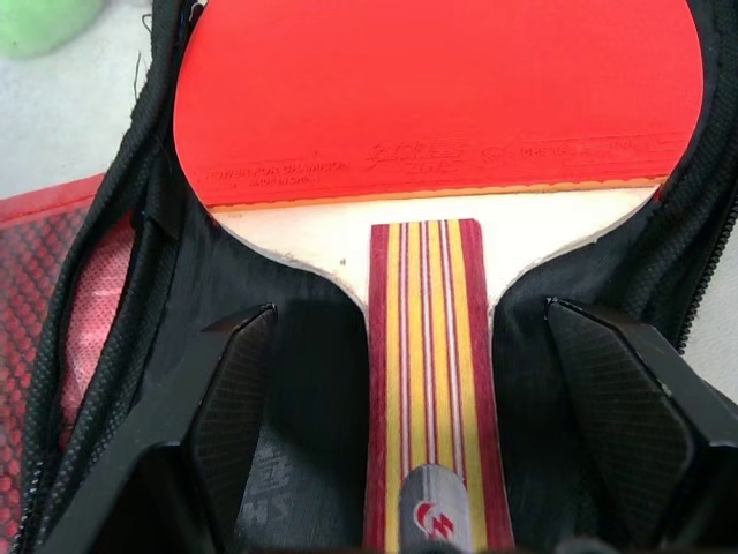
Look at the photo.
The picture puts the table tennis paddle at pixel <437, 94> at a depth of 120 millimeters.
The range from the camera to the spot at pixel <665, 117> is 110 millimeters.
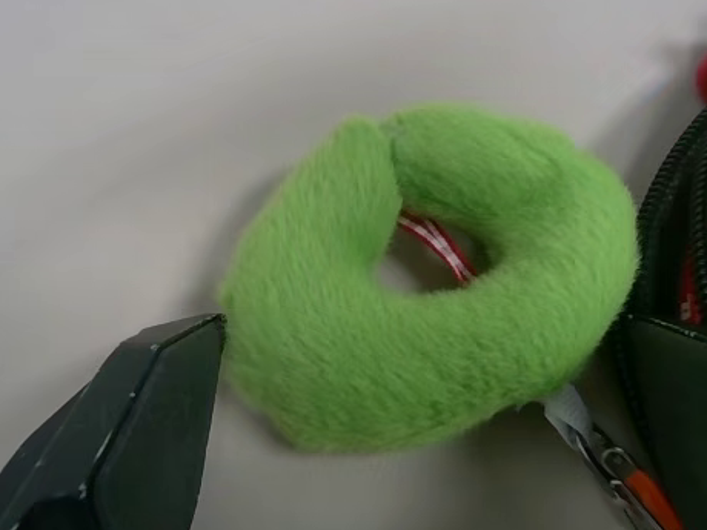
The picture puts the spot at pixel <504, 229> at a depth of 95 millimeters.
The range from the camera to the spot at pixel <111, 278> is 111 millimeters.
